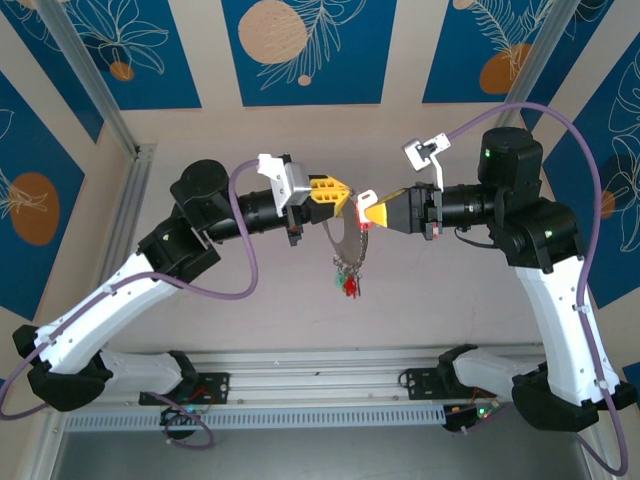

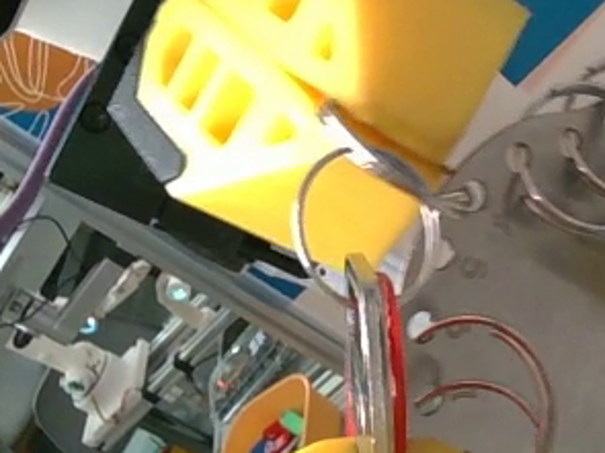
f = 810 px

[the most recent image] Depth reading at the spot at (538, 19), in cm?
77.2 centimetres.

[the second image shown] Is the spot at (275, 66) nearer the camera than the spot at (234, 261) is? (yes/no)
Yes.

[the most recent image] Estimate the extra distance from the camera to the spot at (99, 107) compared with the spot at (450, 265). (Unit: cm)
5.2 centimetres.

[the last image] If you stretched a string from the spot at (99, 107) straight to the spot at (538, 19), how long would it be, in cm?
69.0 centimetres.

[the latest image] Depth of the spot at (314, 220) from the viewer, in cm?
10.8 centimetres.

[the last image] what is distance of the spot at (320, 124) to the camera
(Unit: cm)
9.5 centimetres.

